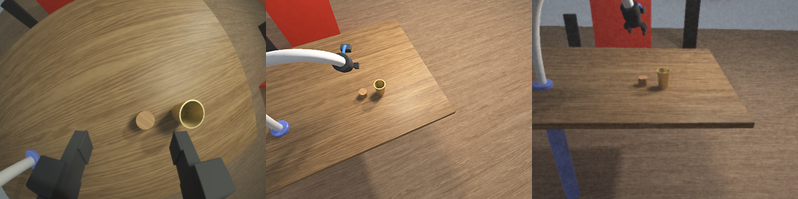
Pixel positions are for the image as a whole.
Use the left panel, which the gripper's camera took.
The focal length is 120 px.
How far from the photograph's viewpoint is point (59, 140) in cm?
33.9

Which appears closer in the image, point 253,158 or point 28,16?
point 28,16

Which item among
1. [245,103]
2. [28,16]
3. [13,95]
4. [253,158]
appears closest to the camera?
[245,103]

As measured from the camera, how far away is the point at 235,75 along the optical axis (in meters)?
0.33

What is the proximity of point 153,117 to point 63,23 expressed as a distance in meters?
0.48

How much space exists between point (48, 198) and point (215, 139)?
1.458 ft

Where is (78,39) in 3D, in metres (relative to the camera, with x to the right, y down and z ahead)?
(-0.190, -0.208, 0.350)

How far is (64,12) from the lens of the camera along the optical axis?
0.36 m

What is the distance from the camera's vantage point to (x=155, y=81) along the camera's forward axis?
1.110 feet

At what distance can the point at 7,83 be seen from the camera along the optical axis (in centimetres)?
35.5

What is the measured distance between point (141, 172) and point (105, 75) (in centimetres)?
32.1

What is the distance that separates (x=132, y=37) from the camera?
0.34 meters

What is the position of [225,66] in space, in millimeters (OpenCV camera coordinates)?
(334, -119, 334)

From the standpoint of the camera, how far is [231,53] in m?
0.34

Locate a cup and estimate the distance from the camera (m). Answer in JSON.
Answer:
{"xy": [188, 113], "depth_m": 0.306}

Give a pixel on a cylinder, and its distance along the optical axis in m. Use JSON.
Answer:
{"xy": [144, 120], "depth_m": 0.293}

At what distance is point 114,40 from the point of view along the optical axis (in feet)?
1.14

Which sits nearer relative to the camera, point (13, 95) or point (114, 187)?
point (114, 187)

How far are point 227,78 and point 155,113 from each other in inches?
11.69
